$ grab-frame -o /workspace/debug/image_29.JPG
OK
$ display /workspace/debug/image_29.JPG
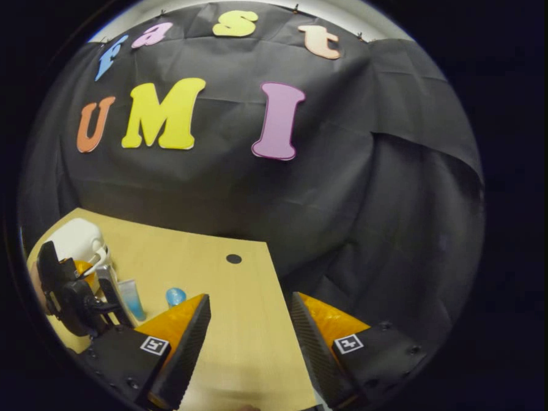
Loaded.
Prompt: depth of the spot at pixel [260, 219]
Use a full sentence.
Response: From the lens, the spot at pixel [260, 219] is about 0.805 m away.

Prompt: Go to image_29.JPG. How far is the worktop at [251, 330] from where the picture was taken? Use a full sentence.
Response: The worktop at [251, 330] has a depth from the camera of 0.396 m.

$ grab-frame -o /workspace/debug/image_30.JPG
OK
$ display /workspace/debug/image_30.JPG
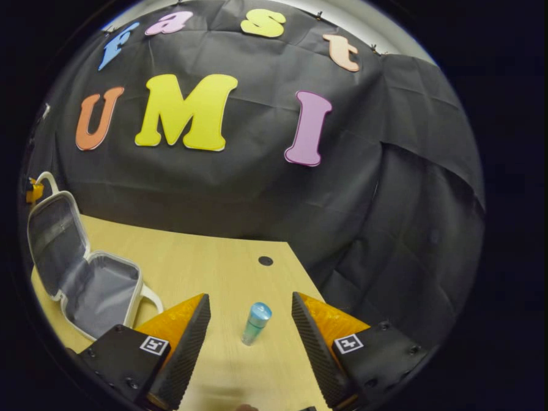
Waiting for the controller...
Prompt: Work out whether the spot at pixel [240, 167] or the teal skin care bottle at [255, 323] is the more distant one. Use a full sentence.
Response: Between the spot at pixel [240, 167] and the teal skin care bottle at [255, 323], the greater distance from the camera belongs to the spot at pixel [240, 167].

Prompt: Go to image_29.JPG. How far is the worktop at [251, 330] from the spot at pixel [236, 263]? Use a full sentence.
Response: The estimated distance from the spot at pixel [236, 263] to the worktop at [251, 330] is 0.303 m.

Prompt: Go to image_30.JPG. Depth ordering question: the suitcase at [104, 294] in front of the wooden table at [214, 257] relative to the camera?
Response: yes

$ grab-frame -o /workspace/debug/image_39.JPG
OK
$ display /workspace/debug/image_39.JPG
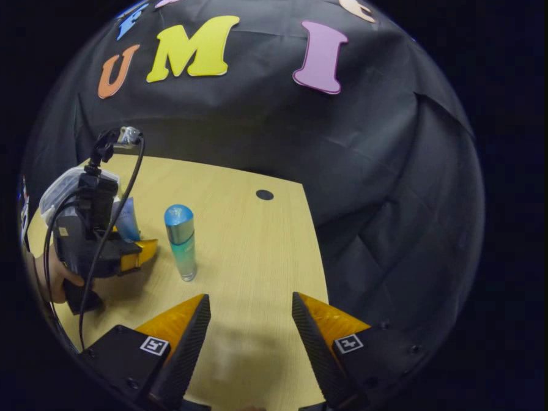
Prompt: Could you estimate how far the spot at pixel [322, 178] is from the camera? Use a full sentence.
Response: In this image, the depth of the spot at pixel [322, 178] is roughly 0.771 m.

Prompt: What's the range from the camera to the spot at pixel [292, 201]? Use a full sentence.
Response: Relative to the camera, the spot at pixel [292, 201] sits at a depth of 0.657 m.

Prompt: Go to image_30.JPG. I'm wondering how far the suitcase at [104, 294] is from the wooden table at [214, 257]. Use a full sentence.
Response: The segment joining the wooden table at [214, 257] and the suitcase at [104, 294] has a length of 0.413 m.

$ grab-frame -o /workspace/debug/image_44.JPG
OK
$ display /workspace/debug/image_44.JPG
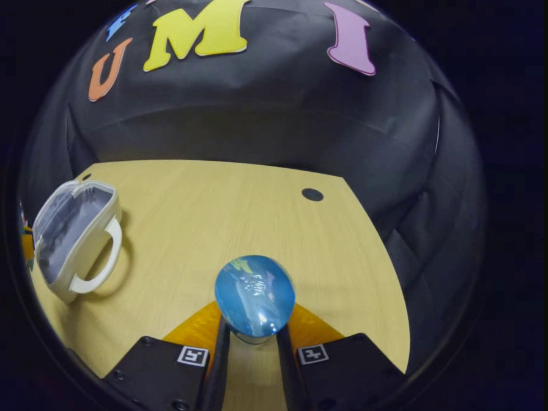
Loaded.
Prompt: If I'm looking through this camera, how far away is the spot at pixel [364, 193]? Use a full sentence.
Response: The depth at the spot at pixel [364, 193] is 0.710 m.

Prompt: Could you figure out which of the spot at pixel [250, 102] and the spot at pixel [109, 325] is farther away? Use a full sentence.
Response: In terms of distance to the camera, between the spot at pixel [250, 102] and the spot at pixel [109, 325] the larger belongs to the spot at pixel [250, 102].

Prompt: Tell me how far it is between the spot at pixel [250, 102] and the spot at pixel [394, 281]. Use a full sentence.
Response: A string stretched from the spot at pixel [250, 102] to the spot at pixel [394, 281] would measure 0.620 m.

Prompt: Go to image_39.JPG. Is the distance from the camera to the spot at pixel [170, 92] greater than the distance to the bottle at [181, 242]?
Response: yes

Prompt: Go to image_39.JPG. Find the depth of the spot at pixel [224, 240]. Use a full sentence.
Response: In camera coordinates, the spot at pixel [224, 240] has a depth of 0.439 m.

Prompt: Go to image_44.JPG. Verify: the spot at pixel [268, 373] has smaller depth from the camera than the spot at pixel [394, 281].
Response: yes

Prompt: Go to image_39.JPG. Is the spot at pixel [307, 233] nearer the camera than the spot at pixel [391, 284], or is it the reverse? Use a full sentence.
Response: Checking the spot at pixel [307, 233] against the spot at pixel [391, 284], the one with less depth is the spot at pixel [307, 233].

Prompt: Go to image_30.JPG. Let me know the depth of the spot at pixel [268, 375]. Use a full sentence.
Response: Seen from the camera, the spot at pixel [268, 375] lies at a depth of 0.275 m.

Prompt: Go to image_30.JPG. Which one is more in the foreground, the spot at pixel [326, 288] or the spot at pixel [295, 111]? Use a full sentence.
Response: The spot at pixel [326, 288] and the spot at pixel [295, 111] differ in depth, and the closer of them is the spot at pixel [295, 111].

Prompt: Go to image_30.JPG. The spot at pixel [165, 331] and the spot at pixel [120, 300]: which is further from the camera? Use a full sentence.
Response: Seen from the camera, of the spot at pixel [165, 331] and the spot at pixel [120, 300] the further one is the spot at pixel [120, 300].

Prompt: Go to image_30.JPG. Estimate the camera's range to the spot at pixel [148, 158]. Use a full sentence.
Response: Seen from the camera, the spot at pixel [148, 158] lies at a depth of 0.625 m.

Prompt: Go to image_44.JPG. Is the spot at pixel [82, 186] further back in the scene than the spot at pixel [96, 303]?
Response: yes

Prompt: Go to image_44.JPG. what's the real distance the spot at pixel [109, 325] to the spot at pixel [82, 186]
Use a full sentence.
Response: The distance from the spot at pixel [109, 325] to the spot at pixel [82, 186] is 0.330 m.

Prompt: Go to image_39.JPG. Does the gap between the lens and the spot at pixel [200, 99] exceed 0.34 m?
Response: yes

